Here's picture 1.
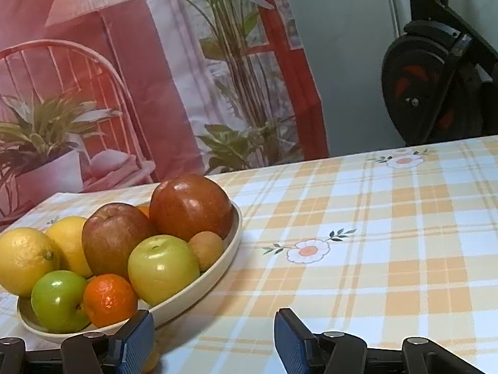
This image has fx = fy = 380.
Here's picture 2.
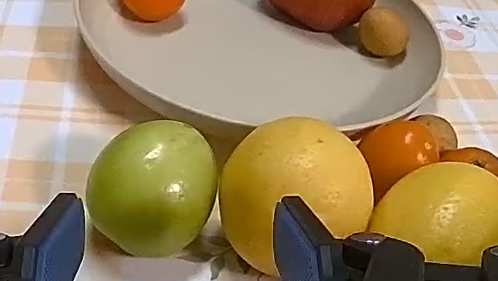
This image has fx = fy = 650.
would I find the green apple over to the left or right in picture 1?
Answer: left
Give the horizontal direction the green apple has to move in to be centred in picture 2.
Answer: right
